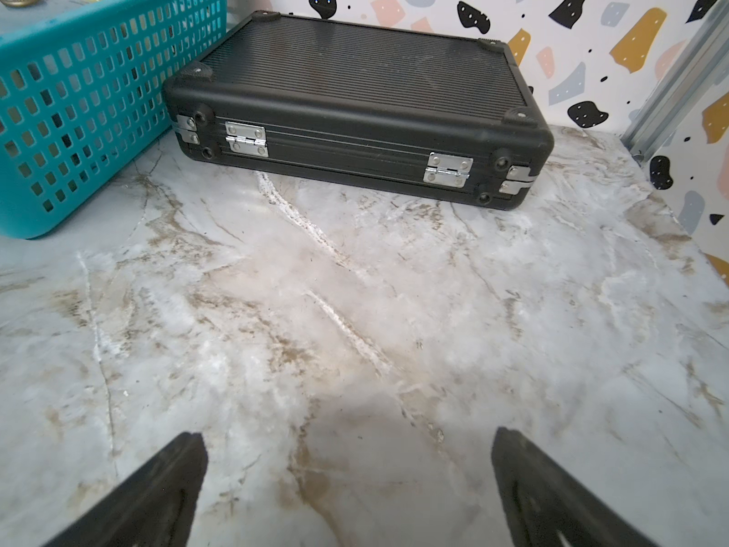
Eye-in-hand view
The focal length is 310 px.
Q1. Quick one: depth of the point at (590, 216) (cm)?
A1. 27.3 cm or so.

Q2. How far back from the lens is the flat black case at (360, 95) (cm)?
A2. I'd say 23.8 cm.

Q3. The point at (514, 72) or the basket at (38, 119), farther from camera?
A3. The point at (514, 72) is farther.

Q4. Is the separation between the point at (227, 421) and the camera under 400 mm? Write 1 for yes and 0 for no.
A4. 1

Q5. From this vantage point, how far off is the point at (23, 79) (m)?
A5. 0.154 m.

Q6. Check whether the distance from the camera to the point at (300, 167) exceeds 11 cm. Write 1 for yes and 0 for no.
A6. 1

